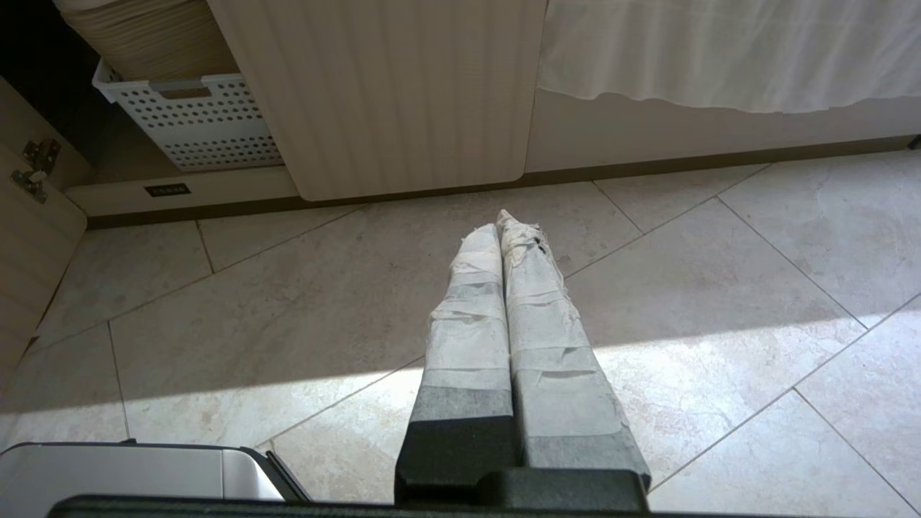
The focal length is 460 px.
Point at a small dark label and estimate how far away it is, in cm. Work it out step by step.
Position in the image: (174, 189)
Opposite edges: (148, 191), (188, 188)
Size in the image = √((188 - 148)² + (191 - 188)²) = 40 px
Actual size ≈ 6.9 cm
Depth = focal length × actual size / size in the image = 460 × 6.9 / 40 = 79.3 cm
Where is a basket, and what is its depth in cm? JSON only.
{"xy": [206, 128], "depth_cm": 77.1}
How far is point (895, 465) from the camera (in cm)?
61.8
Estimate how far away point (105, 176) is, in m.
0.84
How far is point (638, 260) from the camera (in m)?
0.81
